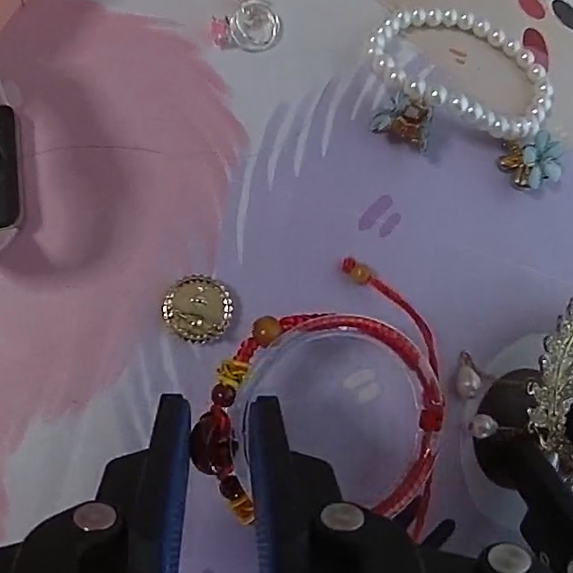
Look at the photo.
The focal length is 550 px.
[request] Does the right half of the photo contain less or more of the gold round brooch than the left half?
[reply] less
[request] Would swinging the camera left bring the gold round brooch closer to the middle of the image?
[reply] yes
